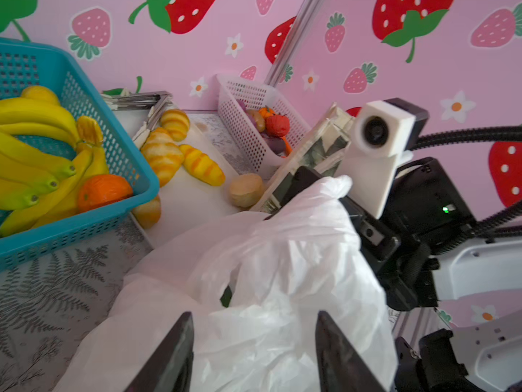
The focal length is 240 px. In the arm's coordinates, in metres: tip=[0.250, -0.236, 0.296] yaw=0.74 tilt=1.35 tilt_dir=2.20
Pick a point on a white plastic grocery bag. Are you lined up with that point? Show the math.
White plastic grocery bag: at (277, 258)
Where the gripper would land if it went straight down: below the picture
Error right in the picture ≈ 0.017 m
Error up in the picture ≈ 0.038 m
Picture right, in the arm's axes = (cos(yaw), sin(yaw)) = (cos(0.74), sin(0.74)) = (0.738, 0.674)
Picture up, in the arm's axes = (-sin(yaw), cos(yaw)) = (-0.674, 0.738)
Move = error right × picture right + error up × picture up = 0.017 × (0.738, 0.674) + 0.038 × (-0.674, 0.738) = (-0.013, 0.040) m
Goal = tip + move = (0.250, -0.236) + (-0.013, 0.040) = (0.237, -0.196) m
Length of the move = √((-0.013)² + 0.040²) = 0.042 m
Lined up (within 0.02 m)? 0.042 ≥ 0.02, so no
